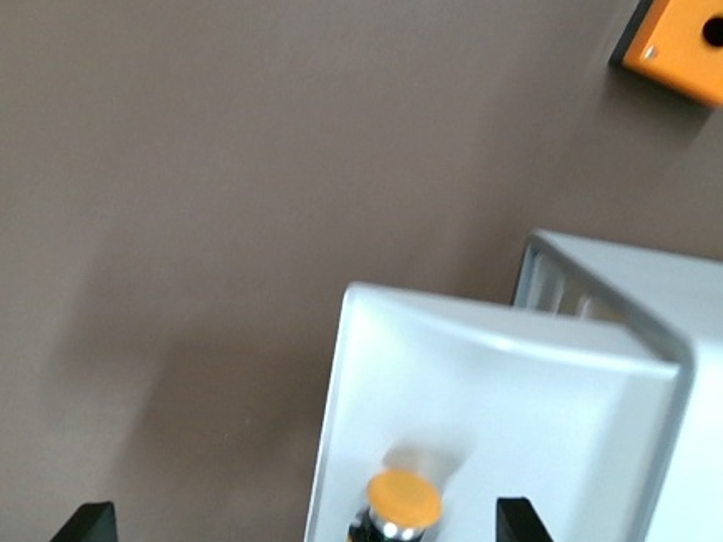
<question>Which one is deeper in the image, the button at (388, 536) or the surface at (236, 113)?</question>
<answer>the surface at (236, 113)</answer>
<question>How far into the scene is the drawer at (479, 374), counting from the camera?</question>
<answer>about 29.7 cm</answer>
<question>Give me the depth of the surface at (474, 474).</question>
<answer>about 31.5 cm</answer>
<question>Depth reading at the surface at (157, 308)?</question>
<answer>about 55.5 cm</answer>
